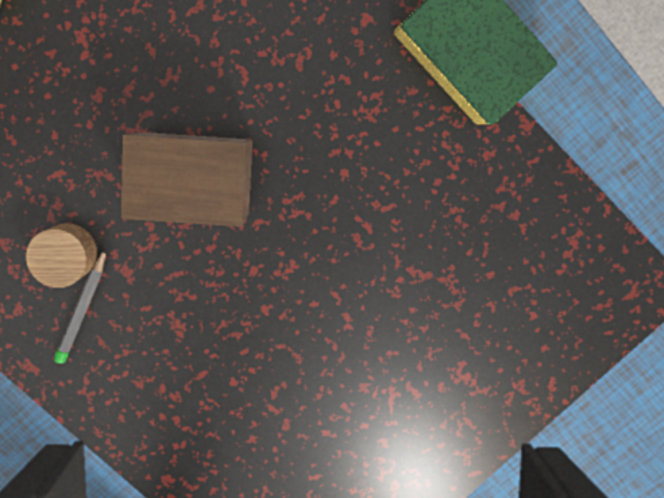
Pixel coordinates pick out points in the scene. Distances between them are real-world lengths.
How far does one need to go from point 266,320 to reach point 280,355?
28 mm

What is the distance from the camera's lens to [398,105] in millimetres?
425

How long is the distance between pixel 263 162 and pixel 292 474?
0.23 m

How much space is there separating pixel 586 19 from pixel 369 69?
0.486ft

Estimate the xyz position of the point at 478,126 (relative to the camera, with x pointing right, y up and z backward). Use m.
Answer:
(0.100, 0.084, -0.431)

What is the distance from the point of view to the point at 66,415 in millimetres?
461

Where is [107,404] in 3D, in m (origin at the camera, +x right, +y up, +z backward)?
(-0.166, -0.115, -0.461)

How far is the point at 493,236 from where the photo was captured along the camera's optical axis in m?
0.45

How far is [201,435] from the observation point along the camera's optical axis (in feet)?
1.54

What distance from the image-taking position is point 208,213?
0.38 m

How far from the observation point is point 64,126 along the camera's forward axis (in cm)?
41.7

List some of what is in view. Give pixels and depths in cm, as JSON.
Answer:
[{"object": "block", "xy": [185, 178], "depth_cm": 37.7}, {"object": "pencil", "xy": [80, 309], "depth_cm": 43.7}, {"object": "sponge", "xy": [475, 46], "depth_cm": 38.5}, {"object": "cylinder", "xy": [61, 255], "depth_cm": 41.3}]

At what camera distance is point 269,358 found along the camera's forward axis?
0.46 m

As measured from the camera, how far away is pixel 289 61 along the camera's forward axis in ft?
1.36

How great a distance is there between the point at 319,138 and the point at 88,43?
0.550 feet
